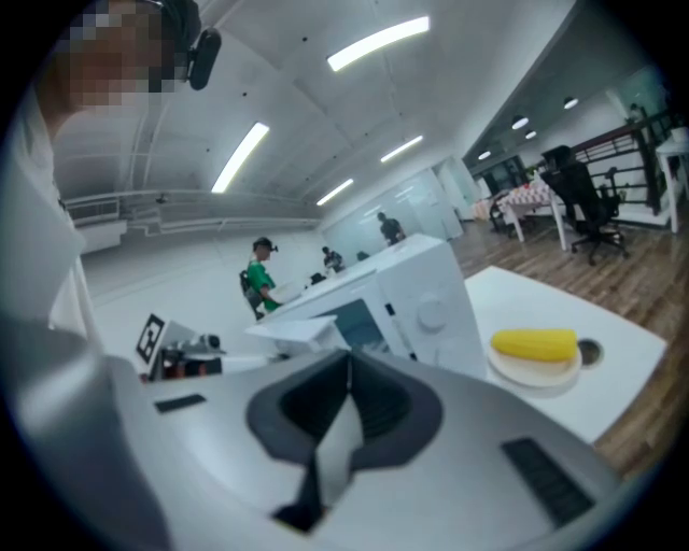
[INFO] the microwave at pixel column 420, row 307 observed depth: 19 cm.
